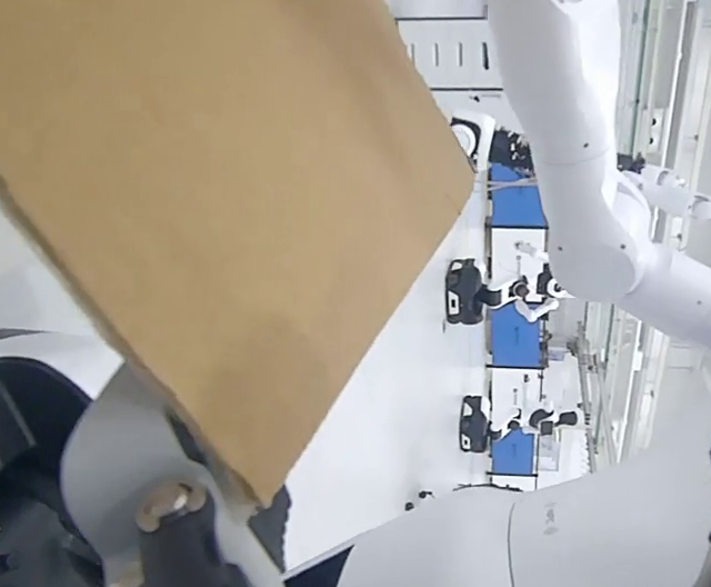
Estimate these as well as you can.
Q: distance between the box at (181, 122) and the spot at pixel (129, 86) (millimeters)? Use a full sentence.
Taking depth into account, the box at (181, 122) and the spot at pixel (129, 86) are 12 millimetres apart.

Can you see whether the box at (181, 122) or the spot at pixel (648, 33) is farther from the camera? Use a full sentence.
Of the box at (181, 122) and the spot at pixel (648, 33), the more remote from the camera is the spot at pixel (648, 33).

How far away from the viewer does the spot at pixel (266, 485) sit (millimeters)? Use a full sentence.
The distance from the camera to the spot at pixel (266, 485) is 103 millimetres.

